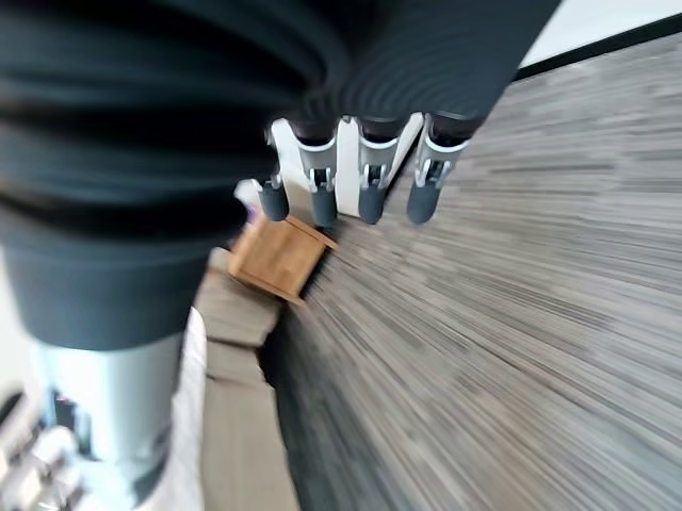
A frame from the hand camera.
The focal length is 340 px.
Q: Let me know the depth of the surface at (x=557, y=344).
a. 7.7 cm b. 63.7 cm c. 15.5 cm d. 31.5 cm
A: b.
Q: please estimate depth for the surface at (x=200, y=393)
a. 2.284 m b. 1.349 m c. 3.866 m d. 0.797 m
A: d.
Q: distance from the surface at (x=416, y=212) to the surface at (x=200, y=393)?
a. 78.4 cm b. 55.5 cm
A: a.
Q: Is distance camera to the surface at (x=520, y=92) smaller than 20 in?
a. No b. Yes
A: a.
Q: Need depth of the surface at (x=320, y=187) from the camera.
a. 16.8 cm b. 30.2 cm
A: a.
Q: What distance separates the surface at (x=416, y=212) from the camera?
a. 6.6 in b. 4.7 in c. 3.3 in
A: a.
